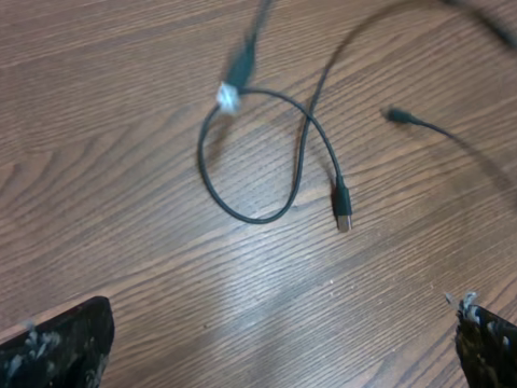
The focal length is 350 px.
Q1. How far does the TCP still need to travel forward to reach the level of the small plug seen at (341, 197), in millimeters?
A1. 223 mm

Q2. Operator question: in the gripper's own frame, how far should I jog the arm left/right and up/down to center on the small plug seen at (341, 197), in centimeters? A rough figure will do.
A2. Right: 5 cm / down: 7 cm

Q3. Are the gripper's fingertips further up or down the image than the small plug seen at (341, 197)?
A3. Down

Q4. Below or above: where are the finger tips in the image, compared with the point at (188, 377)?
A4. Above

